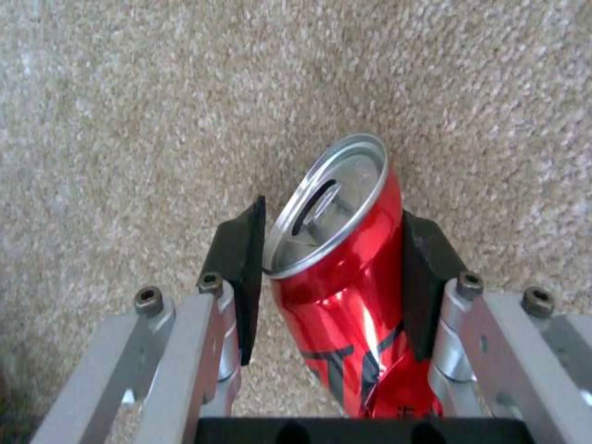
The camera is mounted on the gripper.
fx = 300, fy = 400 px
The surface at (x=382, y=195) has a depth from the camera of 4 inches.
Looking at the surface at (x=245, y=46) and the surface at (x=244, y=345), what sits nearer the lens is the surface at (x=244, y=345).
The nearer to the camera, of the surface at (x=91, y=379) and the surface at (x=446, y=264), is the surface at (x=91, y=379).
From the lens, the surface at (x=471, y=317) is about 3 inches away.
